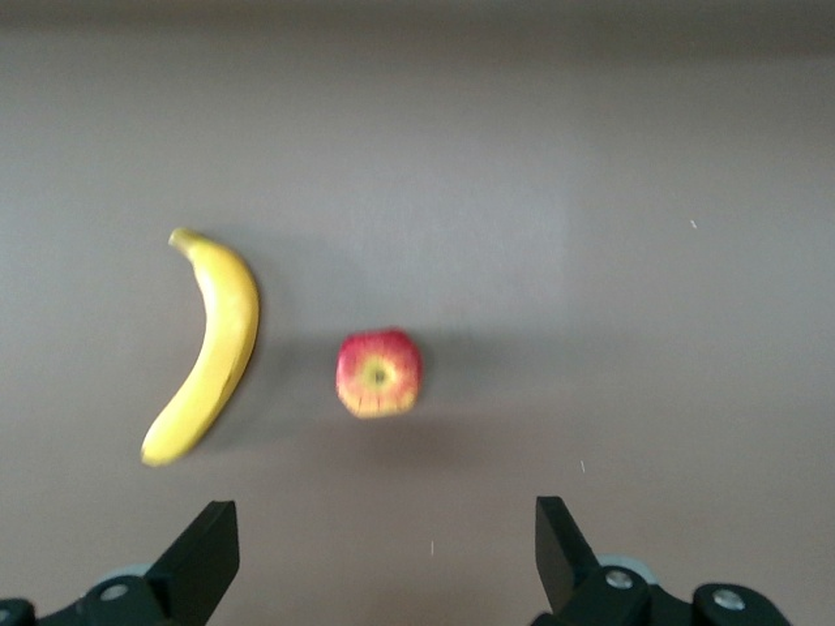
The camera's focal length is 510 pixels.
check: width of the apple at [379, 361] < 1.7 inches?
no
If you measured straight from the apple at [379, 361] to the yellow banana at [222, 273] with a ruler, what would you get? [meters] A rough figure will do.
0.15 meters
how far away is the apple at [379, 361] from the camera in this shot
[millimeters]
378 millimeters
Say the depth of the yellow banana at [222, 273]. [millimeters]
406 millimeters
